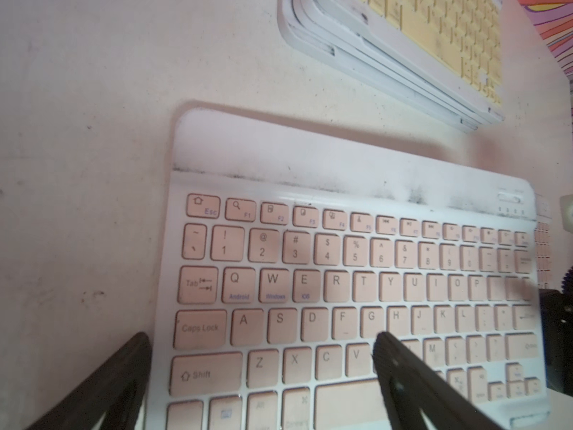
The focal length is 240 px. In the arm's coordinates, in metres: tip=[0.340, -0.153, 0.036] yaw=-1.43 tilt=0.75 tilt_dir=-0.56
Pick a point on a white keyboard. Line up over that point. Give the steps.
White keyboard: pixel (297, 267)
Where the gripper would land: (251, 338)
Error right in the image ≈ 0.021 m
Error up in the image ≈ 0.027 m
Image right, in the arm's axes = (cos(yaw), sin(yaw)) = (cos(-1.43), sin(-1.43)) = (0.140, -0.990)
Image up, in the arm's axes = (-sin(yaw), cos(yaw)) = (0.990, 0.140)
Move = error right · image right + error up · image up = 0.021 · (0.140, -0.990) + 0.027 · (0.990, 0.140) = (0.030, -0.017) m
Target = tip + move = (0.340, -0.153) + (0.030, -0.017) = (0.370, -0.170) m
Length of the move = √(0.030² + (-0.017)²) = 0.034 m
Lined up to begin with (within 0.02 m)? 0.034 ≥ 0.02, so no
